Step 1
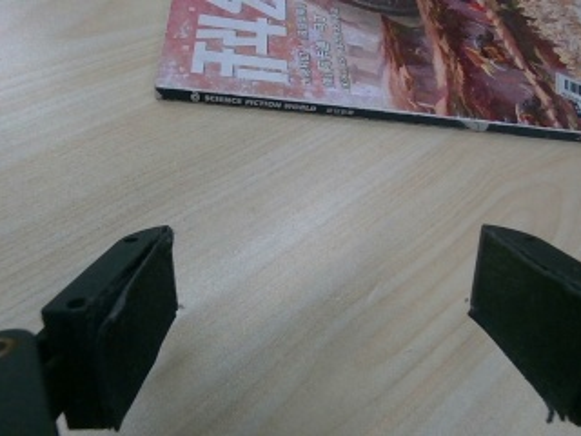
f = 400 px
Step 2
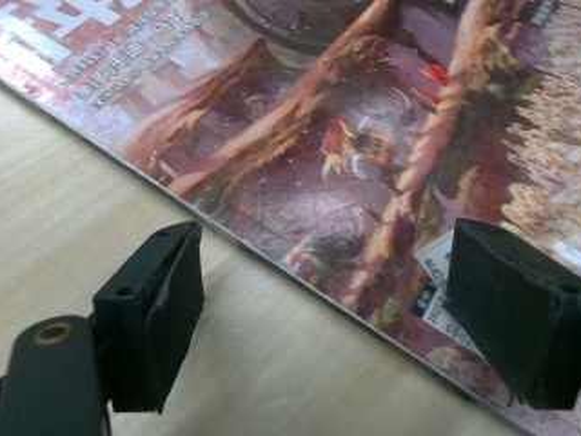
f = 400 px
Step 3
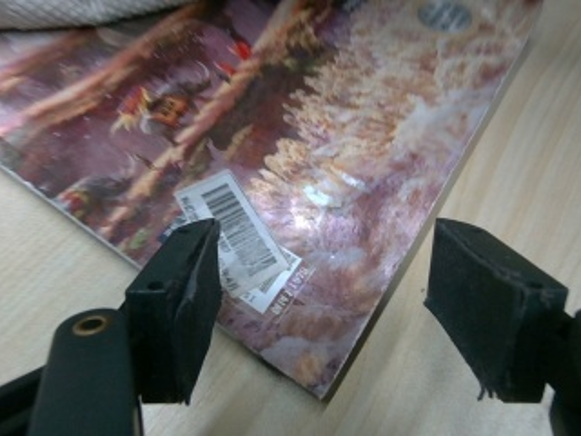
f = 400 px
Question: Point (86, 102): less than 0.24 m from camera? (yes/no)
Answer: yes

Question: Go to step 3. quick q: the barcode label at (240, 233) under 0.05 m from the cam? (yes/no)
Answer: no

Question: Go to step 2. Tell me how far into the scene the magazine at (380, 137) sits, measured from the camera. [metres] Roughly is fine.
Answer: 0.14 m from the camera.

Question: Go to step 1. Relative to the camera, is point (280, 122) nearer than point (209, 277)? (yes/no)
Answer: no

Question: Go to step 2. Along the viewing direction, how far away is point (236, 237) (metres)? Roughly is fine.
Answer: Close to 0.12 m.

